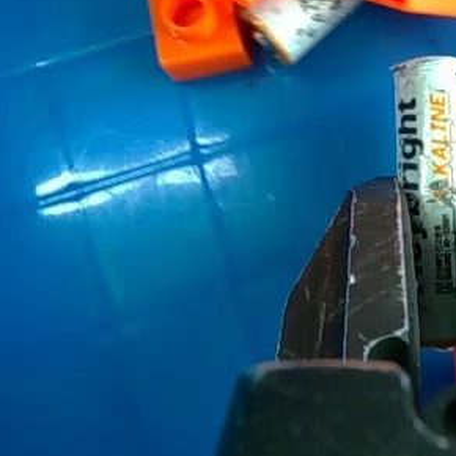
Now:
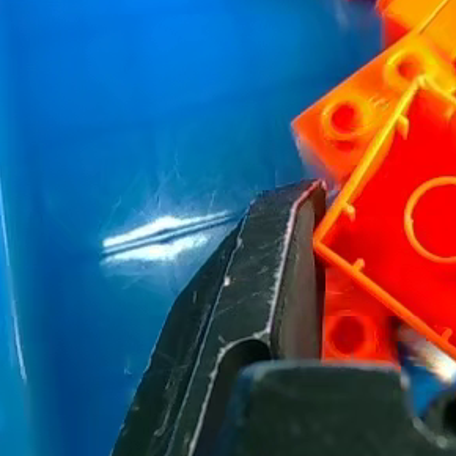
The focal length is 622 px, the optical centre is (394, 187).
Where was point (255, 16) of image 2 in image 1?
out of view
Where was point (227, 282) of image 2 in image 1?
on the gripper
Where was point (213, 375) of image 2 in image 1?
on the gripper
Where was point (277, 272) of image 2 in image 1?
on the gripper
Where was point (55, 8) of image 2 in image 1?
out of view
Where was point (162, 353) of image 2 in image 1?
on the gripper
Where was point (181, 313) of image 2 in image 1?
on the gripper
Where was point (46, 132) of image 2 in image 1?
out of view
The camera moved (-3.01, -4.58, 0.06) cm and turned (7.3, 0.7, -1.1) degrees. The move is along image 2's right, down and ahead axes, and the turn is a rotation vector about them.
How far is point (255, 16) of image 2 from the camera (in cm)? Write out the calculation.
Same point in image 1: out of view, so can't triangulate
Depth ≈ 14.1 cm
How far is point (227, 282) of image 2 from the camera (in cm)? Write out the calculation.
Same point in image 1: it moves with the camera, so can't triangulate
Depth ≈ 7.1 cm
